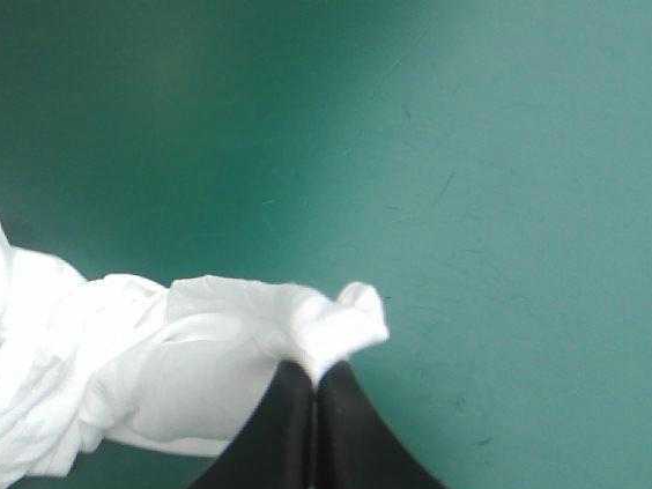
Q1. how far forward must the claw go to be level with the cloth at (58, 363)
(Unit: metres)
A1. That'd be 0.156m.

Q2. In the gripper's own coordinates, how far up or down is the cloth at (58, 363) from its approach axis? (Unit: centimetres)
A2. The TCP, moving up or down in the gripper frame to center on the cloth at (58, 363), needs to go 8.8cm down.

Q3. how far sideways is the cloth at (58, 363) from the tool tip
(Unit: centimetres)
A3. Roughly 13.1cm to the left for the cloth at (58, 363).

